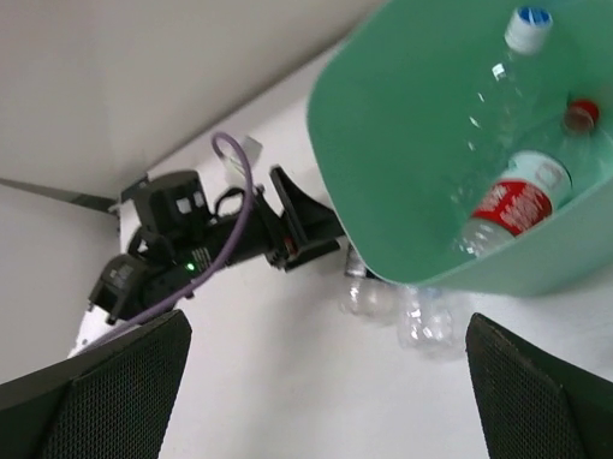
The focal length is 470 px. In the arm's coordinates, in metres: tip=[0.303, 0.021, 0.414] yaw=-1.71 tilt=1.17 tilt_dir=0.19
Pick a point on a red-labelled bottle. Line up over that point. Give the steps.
Red-labelled bottle: pixel (513, 203)
Where the gripper would land: (581, 341)
Error right in the picture ≈ -0.023 m
Error up in the picture ≈ 0.115 m
Picture right, in the arm's axes = (cos(yaw), sin(yaw)) = (cos(-1.71), sin(-1.71)) = (-0.139, -0.990)
Picture up, in the arm's axes = (-sin(yaw), cos(yaw)) = (0.990, -0.139)
Move = error right · picture right + error up · picture up = -0.023 · (-0.139, -0.990) + 0.115 · (0.990, -0.139) = (0.117, 0.007) m
Target = tip + move = (0.303, 0.021) + (0.117, 0.007) = (0.420, 0.028) m
Distance to move = √(0.117² + 0.007²) = 0.117 m
Already lined up (within 0.02 m)? 0.117 ≥ 0.02, so no
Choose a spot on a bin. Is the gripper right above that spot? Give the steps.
Bin: pixel (382, 129)
Where the gripper would land: (581, 341)
Error right in the picture ≈ -0.116 m
Error up in the picture ≈ 0.184 m
Picture right, in the arm's axes = (cos(yaw), sin(yaw)) = (cos(-1.71), sin(-1.71)) = (-0.139, -0.990)
Picture up, in the arm's axes = (-sin(yaw), cos(yaw)) = (0.990, -0.139)
Move = error right · picture right + error up · picture up = -0.116 · (-0.139, -0.990) + 0.184 · (0.990, -0.139) = (0.198, 0.089) m
Target = tip + move = (0.303, 0.021) + (0.198, 0.089) = (0.501, 0.110) m
Distance to move = √(0.198² + 0.089²) = 0.217 m
Lined up (within 0.02 m)? 0.217 ≥ 0.02, so no
